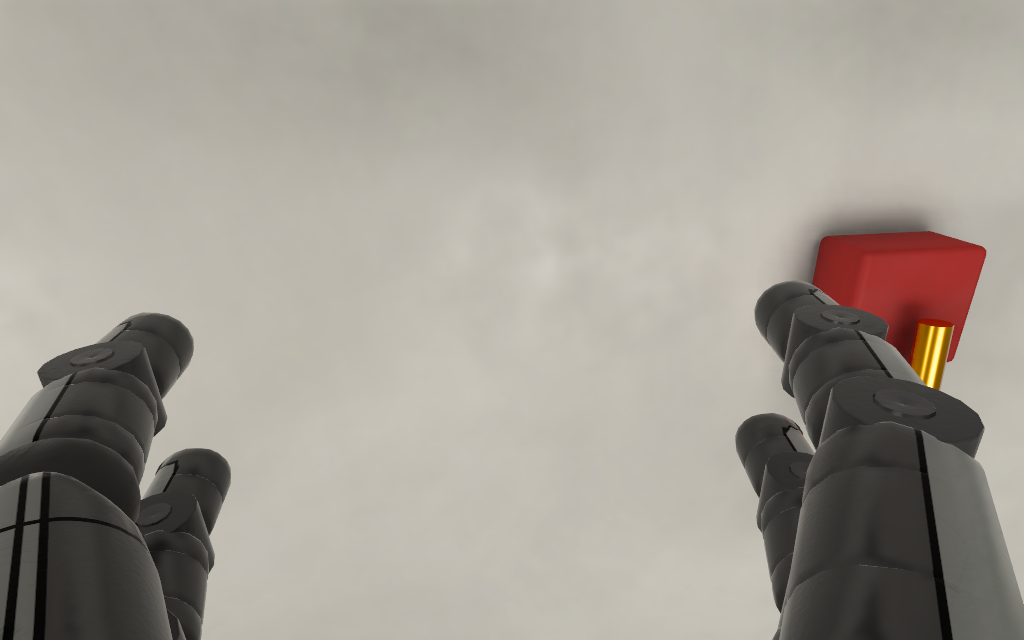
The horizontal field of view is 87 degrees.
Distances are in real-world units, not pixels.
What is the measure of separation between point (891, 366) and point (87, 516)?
0.367ft

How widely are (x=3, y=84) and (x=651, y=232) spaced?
44.1 centimetres

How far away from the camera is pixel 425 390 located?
0.445 m

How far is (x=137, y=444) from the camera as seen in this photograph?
0.084 metres

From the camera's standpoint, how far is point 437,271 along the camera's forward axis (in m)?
0.407

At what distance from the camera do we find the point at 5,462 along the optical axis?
0.226ft

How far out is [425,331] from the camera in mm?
425

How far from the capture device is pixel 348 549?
19.84 inches

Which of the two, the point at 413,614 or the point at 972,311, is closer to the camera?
the point at 972,311

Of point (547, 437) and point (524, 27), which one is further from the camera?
point (547, 437)

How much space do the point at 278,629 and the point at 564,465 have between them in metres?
0.336

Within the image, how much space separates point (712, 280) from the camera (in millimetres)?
423

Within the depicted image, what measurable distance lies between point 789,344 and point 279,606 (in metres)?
0.573

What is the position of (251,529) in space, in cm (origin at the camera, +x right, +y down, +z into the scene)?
(-23.6, 19.0, 48.8)

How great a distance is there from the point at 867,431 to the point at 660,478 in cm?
45.4

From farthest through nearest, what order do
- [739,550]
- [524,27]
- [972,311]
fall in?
[739,550]
[972,311]
[524,27]

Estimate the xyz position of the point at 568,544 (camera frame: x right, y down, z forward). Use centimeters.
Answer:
(5.4, 21.5, 51.8)

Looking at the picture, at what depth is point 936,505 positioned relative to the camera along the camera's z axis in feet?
0.184

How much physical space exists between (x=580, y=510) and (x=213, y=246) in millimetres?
380

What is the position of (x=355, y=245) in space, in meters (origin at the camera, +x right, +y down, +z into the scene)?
(-0.115, -0.055, 0.396)

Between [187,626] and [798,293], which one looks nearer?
[187,626]

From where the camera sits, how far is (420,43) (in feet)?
1.144

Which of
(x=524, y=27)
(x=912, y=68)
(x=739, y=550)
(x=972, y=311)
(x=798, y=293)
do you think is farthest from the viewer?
(x=739, y=550)
